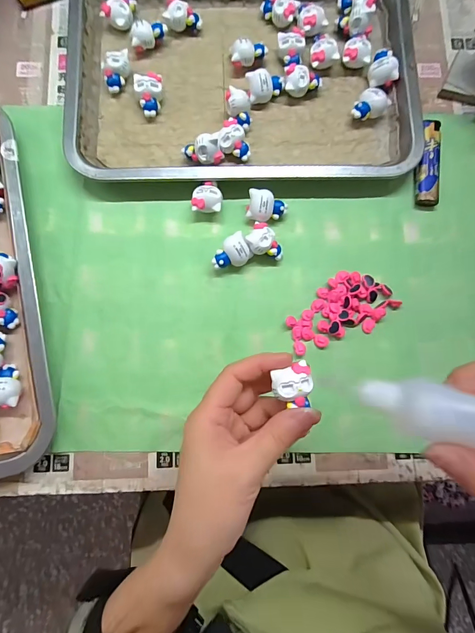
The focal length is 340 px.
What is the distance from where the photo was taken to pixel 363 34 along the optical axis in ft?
1.048

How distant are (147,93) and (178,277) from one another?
0.164 m

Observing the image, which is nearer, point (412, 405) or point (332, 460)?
point (412, 405)

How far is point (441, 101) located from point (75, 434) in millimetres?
451

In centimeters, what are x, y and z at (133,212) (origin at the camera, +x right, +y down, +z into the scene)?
(-9.2, -9.3, 30.2)

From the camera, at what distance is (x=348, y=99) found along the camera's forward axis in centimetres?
32.3

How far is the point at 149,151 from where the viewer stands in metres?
0.310

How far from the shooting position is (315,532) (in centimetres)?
34.4

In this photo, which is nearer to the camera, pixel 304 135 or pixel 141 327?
pixel 141 327

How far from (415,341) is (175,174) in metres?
0.248

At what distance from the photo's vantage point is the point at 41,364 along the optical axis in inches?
10.33

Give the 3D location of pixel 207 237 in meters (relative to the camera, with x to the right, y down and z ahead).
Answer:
(-0.026, -0.069, 0.300)

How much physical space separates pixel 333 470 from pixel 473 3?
0.477 meters

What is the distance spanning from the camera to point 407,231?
31.1cm

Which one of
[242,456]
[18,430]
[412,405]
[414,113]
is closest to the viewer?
[412,405]

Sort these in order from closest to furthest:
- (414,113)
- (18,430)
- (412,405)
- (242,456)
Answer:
(412,405), (242,456), (18,430), (414,113)

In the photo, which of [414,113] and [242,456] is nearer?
[242,456]

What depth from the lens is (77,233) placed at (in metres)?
0.298

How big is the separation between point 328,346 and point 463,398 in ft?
0.470

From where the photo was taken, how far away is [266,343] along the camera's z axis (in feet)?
0.949

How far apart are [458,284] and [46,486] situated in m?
0.381

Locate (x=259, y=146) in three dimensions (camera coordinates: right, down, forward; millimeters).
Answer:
(20, -156, 314)

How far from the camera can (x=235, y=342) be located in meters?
0.289
